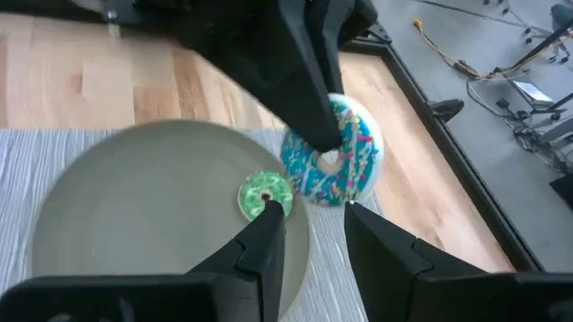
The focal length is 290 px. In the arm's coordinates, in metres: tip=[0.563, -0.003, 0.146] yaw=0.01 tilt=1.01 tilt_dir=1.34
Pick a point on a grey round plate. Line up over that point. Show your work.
Grey round plate: at (140, 215)
Where the gripper would land: (231, 289)
Error right in the picture ≈ -0.080 m
Error up in the picture ≈ 0.049 m
Picture right, in the arm's axes = (cos(yaw), sin(yaw)) = (cos(0.01), sin(0.01)) = (1.000, 0.010)
Picture up, in the arm's axes = (-sin(yaw), cos(yaw)) = (-0.010, 1.000)
Move = error right × picture right + error up × picture up = -0.080 × (1.000, 0.010) + 0.049 × (-0.010, 1.000) = (-0.080, 0.048) m
Goal = tip + move = (0.563, -0.003) + (-0.080, 0.048) = (0.483, 0.045) m
Length of the move = √((-0.080)² + 0.048²) = 0.093 m
Already lined up (within 0.02 m)? 0.093 ≥ 0.02, so no
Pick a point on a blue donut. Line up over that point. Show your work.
Blue donut: at (329, 187)
Where the gripper would land: (231, 289)
Error right in the picture ≈ 0.009 m
Error up in the picture ≈ 0.015 m
Picture right, in the arm's axes = (cos(yaw), sin(yaw)) = (cos(0.01), sin(0.01)) = (1.000, 0.010)
Picture up, in the arm's axes = (-sin(yaw), cos(yaw)) = (-0.010, 1.000)
Move = error right × picture right + error up × picture up = 0.009 × (1.000, 0.010) + 0.015 × (-0.010, 1.000) = (0.009, 0.015) m
Goal = tip + move = (0.563, -0.003) + (0.009, 0.015) = (0.572, 0.012) m
Length of the move = √(0.009² + 0.015²) = 0.017 m
Already lined up (within 0.02 m)? 0.017 < 0.02, so yes
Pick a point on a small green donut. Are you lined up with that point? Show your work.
Small green donut: at (265, 187)
Where the gripper would land: (231, 289)
Error right in the picture ≈ 0.017 m
Error up in the picture ≈ 0.083 m
Picture right, in the arm's axes = (cos(yaw), sin(yaw)) = (cos(0.01), sin(0.01)) = (1.000, 0.010)
Picture up, in the arm's axes = (-sin(yaw), cos(yaw)) = (-0.010, 1.000)
Move = error right × picture right + error up × picture up = 0.017 × (1.000, 0.010) + 0.083 × (-0.010, 1.000) = (0.016, 0.083) m
Goal = tip + move = (0.563, -0.003) + (0.016, 0.083) = (0.579, 0.080) m
Length of the move = √(0.016² + 0.083²) = 0.085 m
Lined up (within 0.02 m)? 0.085 ≥ 0.02, so no
